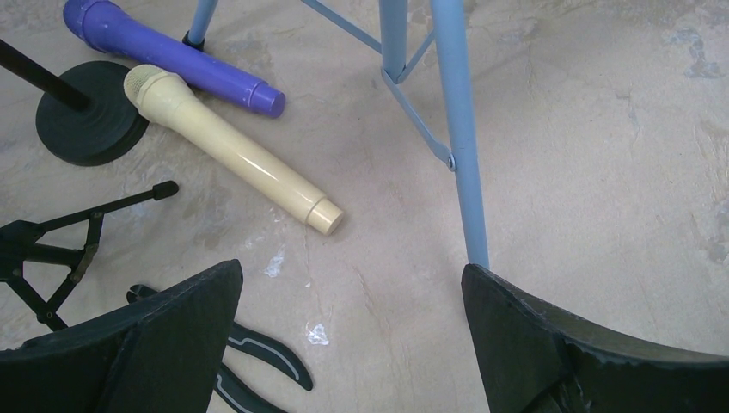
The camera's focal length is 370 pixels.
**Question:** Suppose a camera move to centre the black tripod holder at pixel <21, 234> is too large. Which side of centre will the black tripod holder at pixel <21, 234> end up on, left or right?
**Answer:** Right

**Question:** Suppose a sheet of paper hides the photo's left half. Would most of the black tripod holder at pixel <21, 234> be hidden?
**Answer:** Yes

